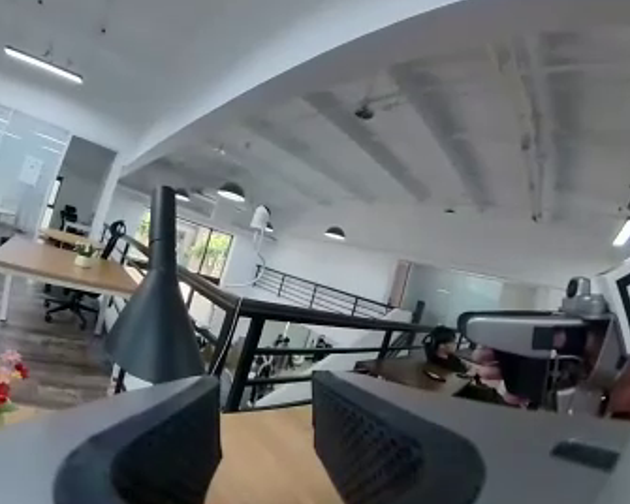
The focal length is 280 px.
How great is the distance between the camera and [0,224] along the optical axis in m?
2.724

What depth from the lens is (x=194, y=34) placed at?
105.93 inches

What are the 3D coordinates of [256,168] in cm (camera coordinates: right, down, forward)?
(-125.2, -184.9, 596.1)

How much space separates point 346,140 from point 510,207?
338.2 centimetres

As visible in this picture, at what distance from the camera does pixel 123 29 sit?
2.572 metres

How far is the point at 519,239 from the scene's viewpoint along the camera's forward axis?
5.183 m

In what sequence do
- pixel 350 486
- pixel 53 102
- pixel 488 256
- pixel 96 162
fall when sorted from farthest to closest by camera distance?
pixel 488 256
pixel 96 162
pixel 53 102
pixel 350 486

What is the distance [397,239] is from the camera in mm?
6267

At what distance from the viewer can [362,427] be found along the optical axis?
73mm

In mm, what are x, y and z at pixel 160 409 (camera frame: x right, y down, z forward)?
(-42, 46, 68)

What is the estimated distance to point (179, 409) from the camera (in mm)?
73

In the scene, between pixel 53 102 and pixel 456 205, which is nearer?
pixel 53 102

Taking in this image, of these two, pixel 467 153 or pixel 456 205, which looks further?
pixel 456 205

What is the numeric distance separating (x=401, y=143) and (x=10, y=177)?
6.160m

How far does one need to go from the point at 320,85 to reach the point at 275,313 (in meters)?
1.183

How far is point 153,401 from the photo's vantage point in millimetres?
71

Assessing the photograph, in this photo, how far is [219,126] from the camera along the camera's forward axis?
206.2cm

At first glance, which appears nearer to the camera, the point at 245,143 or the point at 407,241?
the point at 245,143

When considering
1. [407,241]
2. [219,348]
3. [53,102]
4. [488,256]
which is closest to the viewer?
[219,348]

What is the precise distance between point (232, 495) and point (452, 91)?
140.96 inches

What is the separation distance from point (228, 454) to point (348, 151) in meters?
4.704

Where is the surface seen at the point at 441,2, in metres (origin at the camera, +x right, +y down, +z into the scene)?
(0.475, -0.839, 0.762)

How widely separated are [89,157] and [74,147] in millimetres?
324
